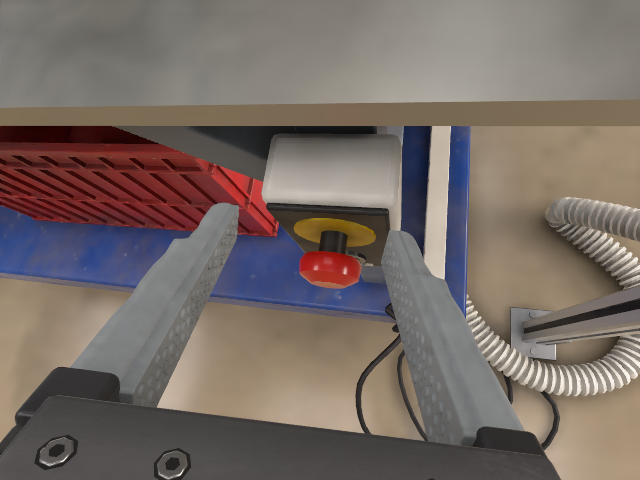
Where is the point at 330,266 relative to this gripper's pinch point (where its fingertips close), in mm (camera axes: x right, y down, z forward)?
(10, 18, 55)

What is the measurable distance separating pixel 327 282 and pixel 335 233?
32 mm

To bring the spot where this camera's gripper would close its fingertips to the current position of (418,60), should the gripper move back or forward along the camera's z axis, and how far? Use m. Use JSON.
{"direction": "back", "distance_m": 0.024}

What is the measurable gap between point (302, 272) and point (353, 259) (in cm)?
3.2

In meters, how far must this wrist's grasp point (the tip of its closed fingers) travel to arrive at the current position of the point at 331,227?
0.068

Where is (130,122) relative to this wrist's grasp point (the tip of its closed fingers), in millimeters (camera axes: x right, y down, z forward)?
(-86, -53, 11)

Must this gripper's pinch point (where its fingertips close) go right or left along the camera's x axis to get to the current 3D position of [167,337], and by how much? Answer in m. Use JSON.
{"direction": "left", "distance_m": 0.032}

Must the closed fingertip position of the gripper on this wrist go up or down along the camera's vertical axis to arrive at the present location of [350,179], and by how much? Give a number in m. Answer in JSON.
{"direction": "up", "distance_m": 0.031}

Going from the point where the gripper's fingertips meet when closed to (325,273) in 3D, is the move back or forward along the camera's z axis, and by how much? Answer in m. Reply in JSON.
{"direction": "forward", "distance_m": 0.057}

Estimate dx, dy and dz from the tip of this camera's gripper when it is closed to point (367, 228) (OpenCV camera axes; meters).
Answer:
(0.032, -0.005, 0.063)

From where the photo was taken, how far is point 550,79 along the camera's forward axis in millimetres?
131

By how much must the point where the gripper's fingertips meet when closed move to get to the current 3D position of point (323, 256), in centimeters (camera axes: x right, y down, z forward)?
(0.5, 1.2, 5.7)

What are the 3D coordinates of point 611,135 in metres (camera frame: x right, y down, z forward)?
(0.674, -0.241, 0.879)

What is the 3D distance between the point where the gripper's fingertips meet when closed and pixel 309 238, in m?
0.097

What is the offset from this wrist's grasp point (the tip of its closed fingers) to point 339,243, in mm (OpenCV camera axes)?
(16, 5, 71)

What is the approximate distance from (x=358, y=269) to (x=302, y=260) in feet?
0.115

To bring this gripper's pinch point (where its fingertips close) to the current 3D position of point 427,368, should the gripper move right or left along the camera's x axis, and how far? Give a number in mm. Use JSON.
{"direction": "right", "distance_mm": 32}

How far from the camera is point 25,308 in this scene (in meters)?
1.054

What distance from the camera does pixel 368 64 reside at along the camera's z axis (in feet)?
0.485

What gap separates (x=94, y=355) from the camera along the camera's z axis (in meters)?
0.078
